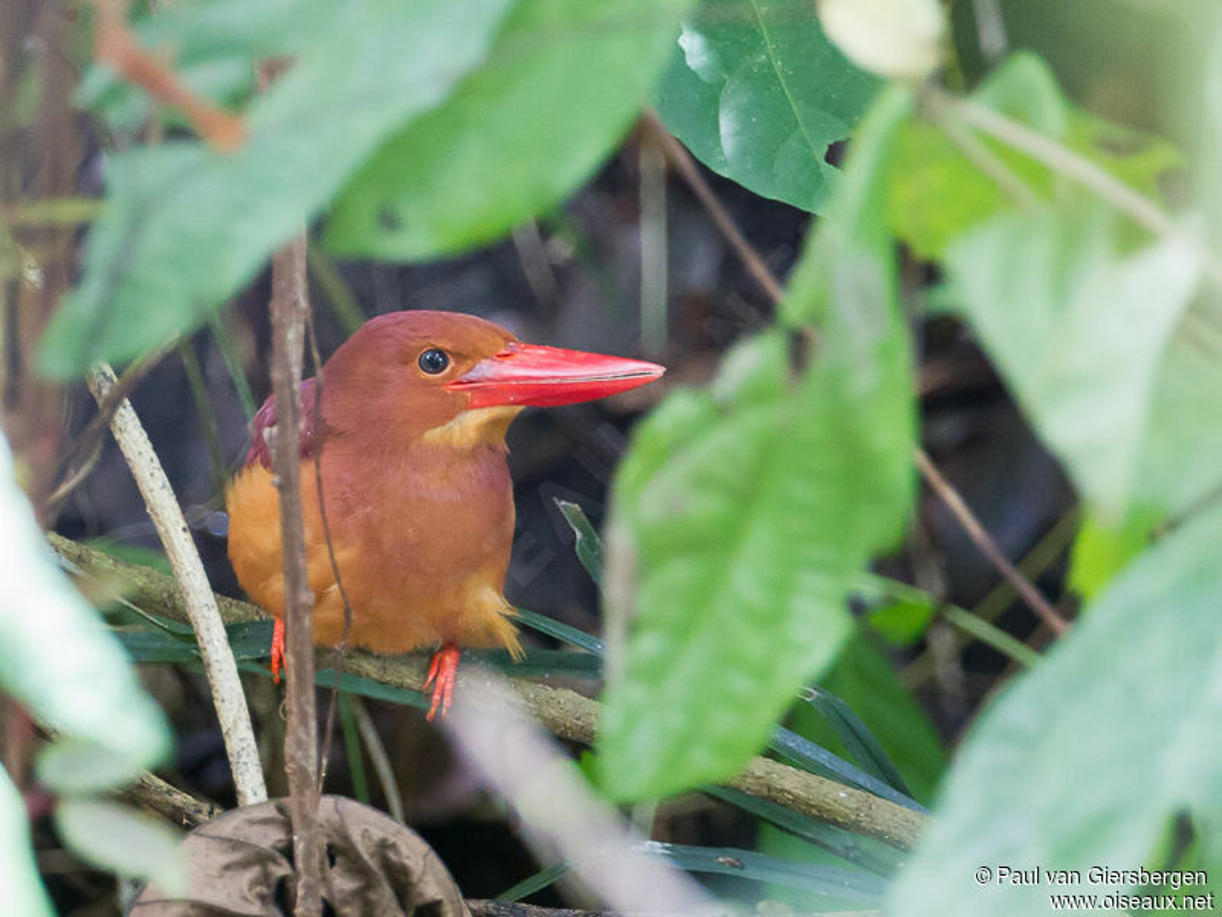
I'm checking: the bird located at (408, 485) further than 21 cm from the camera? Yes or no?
Yes.
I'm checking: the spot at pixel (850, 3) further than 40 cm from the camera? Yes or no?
No.
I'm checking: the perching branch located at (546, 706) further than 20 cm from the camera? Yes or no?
Yes.
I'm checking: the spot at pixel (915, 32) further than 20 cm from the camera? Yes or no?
Yes.
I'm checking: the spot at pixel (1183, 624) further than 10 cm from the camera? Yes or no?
Yes.
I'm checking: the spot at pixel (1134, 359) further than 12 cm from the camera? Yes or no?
Yes.
